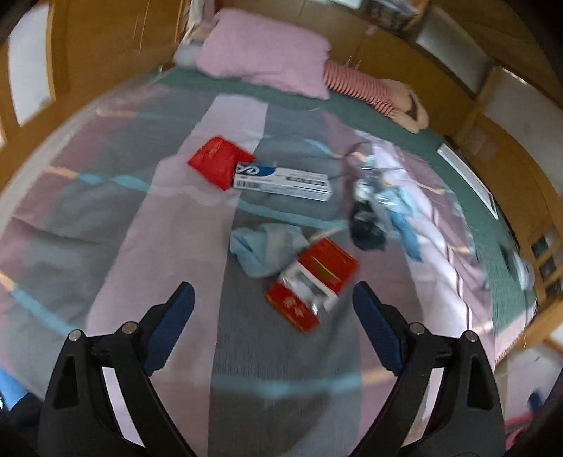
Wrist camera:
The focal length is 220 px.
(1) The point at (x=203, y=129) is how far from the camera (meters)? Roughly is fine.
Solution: 0.36
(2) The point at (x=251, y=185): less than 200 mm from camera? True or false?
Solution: false
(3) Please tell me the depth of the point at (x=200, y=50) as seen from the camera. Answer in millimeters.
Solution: 543
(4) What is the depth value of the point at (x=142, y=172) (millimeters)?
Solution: 262
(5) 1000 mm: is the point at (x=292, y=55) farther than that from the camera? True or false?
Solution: false
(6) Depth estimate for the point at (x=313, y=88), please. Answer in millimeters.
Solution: 639
